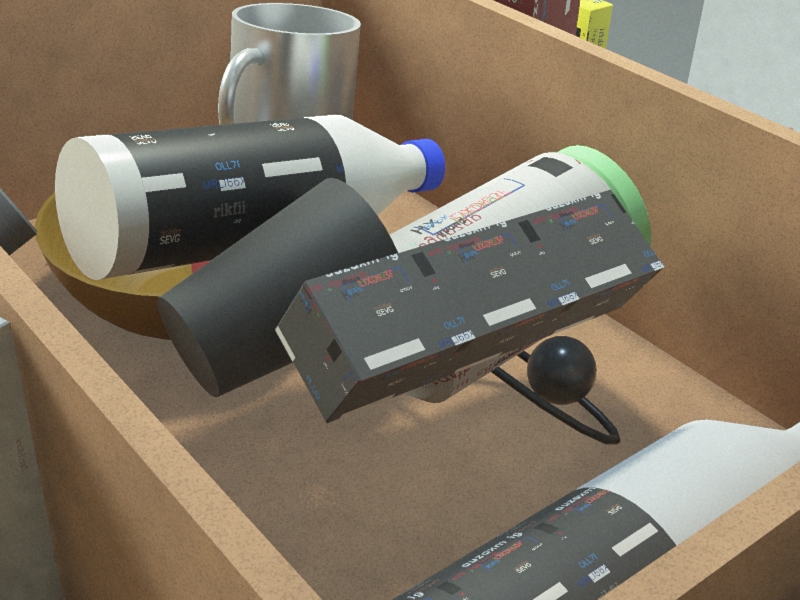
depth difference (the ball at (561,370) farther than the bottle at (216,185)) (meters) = 0.09
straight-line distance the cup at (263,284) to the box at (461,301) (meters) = 0.09
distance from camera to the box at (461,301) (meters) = 0.46
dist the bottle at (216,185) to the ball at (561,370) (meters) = 0.22
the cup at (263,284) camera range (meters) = 0.48
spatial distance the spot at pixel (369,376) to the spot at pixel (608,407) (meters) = 0.27
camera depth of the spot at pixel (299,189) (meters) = 0.55
